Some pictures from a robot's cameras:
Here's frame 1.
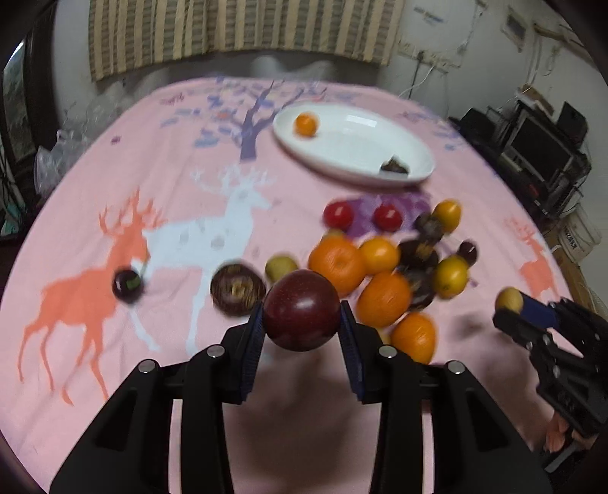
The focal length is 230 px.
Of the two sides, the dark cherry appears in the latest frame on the left.
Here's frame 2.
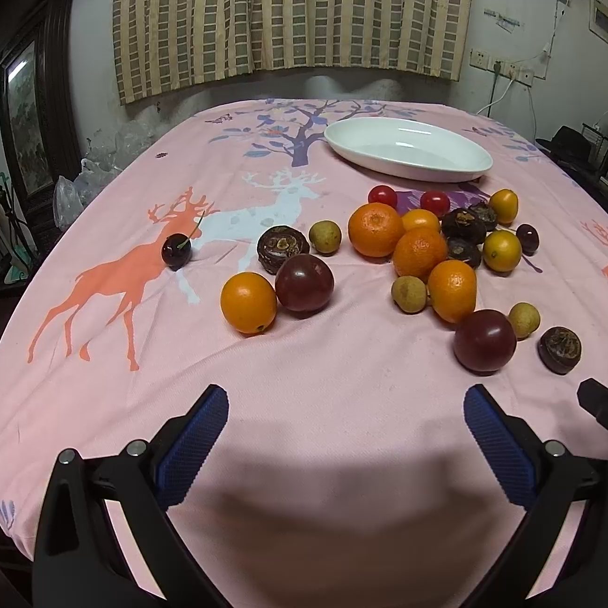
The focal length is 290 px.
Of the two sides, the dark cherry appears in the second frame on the left.
